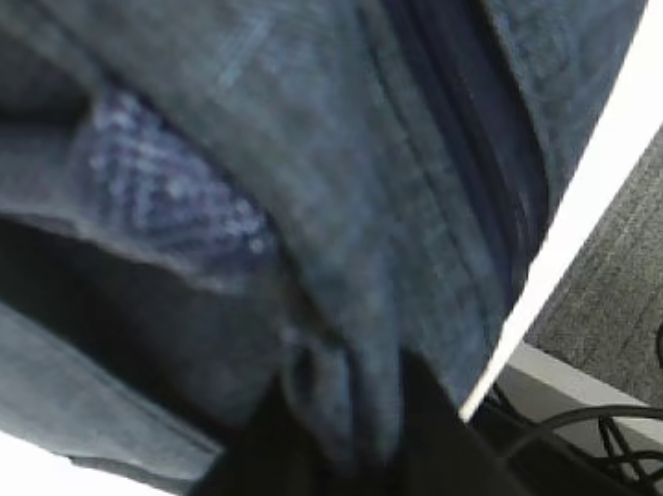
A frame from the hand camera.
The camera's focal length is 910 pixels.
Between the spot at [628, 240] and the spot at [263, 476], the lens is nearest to the spot at [263, 476].
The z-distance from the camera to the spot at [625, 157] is 29.8 cm.
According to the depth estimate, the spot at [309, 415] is 9.7 cm from the camera.
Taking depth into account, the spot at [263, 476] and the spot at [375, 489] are 1.4 cm apart.
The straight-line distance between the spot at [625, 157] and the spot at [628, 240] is 91.7 cm.
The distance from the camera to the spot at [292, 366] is 9.7 cm.
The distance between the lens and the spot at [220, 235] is 9.0 cm.
